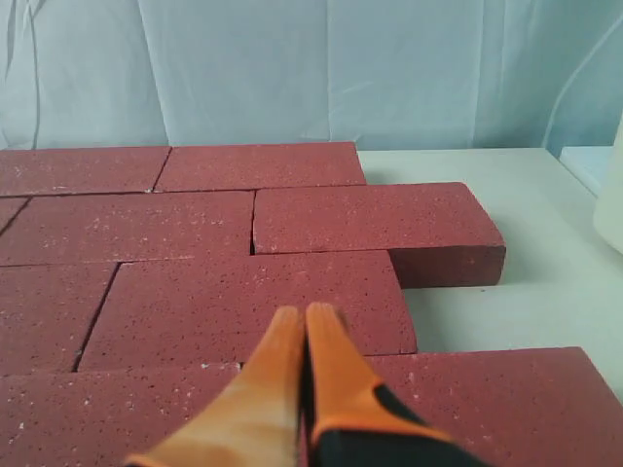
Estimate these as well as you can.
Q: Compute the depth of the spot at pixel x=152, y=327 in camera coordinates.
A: Roughly 35.7 cm
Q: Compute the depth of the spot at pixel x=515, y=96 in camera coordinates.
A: Roughly 68.7 cm
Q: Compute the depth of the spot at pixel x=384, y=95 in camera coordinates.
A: Roughly 68.5 cm
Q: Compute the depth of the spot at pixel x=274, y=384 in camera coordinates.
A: Roughly 8.0 cm
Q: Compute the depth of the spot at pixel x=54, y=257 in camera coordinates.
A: Roughly 43.2 cm
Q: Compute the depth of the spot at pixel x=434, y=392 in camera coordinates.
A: Roughly 30.7 cm
